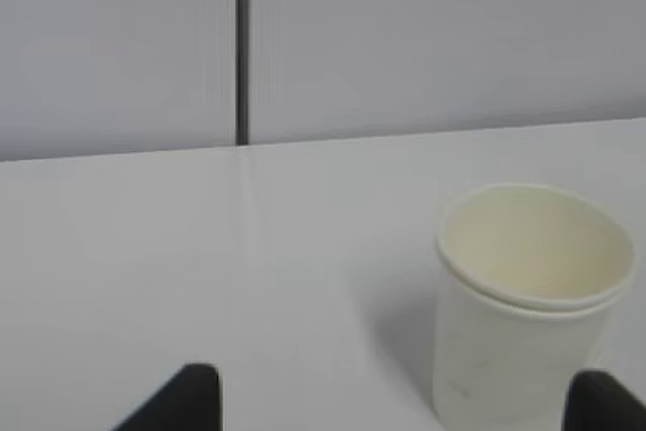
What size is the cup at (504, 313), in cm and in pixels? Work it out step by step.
Physical size ~ 10.4 cm
Edge pixels: (447, 429), (565, 193)
Size in pixels = sqrt((565 - 447)**2 + (429 - 193)**2) = 264 px
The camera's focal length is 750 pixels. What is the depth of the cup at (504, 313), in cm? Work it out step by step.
Distance from the camera = focal length * physical size / size in pixels = 750 * 10.4 / 264 = 29.5 cm
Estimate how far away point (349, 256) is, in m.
0.399
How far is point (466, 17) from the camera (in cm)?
49.5
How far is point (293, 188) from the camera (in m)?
0.450
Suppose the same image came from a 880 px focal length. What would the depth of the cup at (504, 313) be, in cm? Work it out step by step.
Distance from the camera = focal length * physical size / size in pixels = 880 * 10.4 / 264 = 34.7 cm
